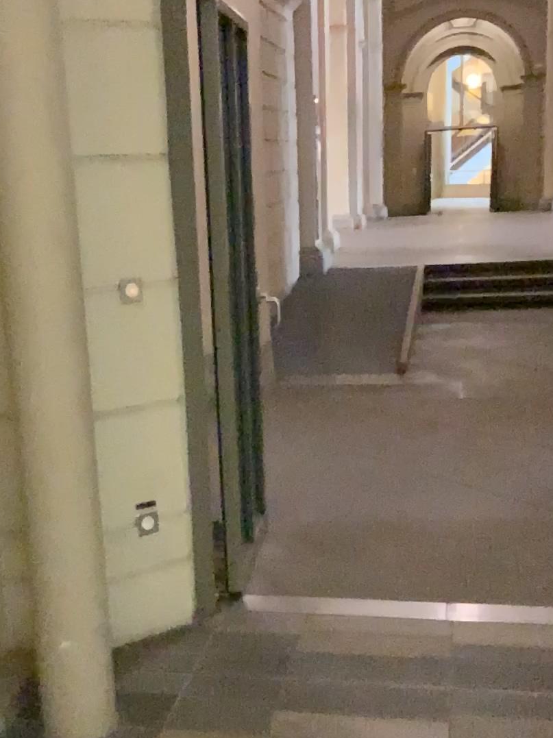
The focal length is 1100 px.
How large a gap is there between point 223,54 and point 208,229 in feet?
2.14

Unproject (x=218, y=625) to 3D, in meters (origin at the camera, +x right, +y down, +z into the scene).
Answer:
(-0.20, 0.91, 3.83)

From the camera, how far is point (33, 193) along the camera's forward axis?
279 centimetres

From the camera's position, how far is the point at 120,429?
3.51 meters

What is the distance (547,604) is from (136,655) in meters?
1.46

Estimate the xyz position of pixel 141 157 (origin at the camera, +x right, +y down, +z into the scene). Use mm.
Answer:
(-427, -667, 3502)

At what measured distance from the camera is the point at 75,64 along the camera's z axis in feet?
10.9

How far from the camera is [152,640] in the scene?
12.1ft

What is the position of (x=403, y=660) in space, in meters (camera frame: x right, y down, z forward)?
(0.41, 0.93, 3.49)

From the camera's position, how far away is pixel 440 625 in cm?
374

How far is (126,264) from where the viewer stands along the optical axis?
11.5 feet

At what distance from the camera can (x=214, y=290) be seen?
3.87 metres

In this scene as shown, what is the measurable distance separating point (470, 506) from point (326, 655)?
1574mm

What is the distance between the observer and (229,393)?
156 inches

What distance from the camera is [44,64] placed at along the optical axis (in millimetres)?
2859
